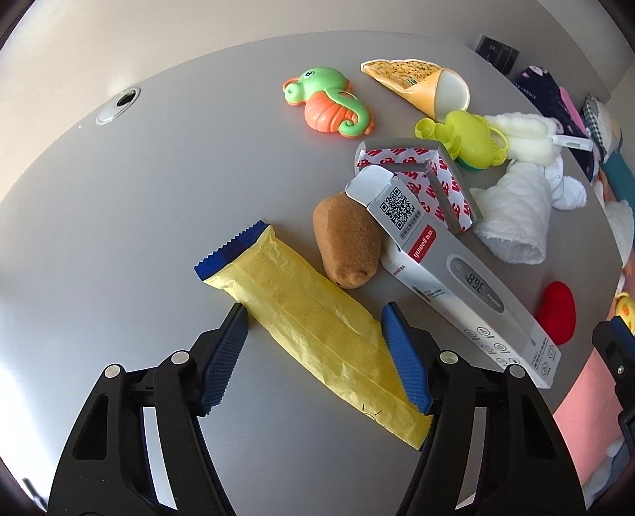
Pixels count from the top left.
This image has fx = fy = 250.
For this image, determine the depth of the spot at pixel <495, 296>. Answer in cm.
It's about 10.5 cm away.
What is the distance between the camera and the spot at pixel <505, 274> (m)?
Maybe 0.138 m.
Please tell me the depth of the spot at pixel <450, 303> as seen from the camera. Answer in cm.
It's about 11.2 cm away.
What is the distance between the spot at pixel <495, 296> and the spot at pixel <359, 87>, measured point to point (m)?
It comes to 0.201 m.
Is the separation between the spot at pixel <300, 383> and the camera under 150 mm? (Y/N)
Y
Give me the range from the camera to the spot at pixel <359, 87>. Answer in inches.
Roughly 7.4 in.
